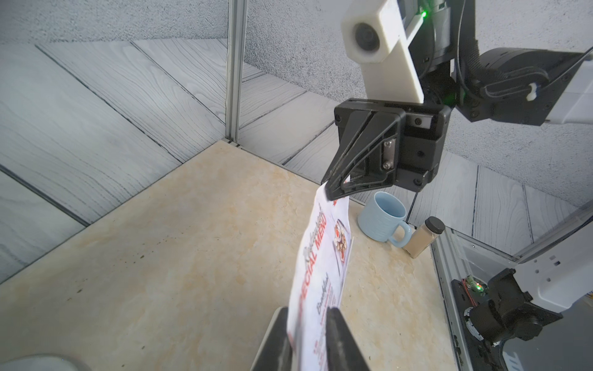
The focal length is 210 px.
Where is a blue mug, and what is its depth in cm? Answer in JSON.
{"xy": [384, 213], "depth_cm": 48.9}
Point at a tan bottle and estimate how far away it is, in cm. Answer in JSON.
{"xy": [431, 229], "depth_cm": 48.2}
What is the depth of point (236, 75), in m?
0.584
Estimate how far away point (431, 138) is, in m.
0.162
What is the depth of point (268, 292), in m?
0.369
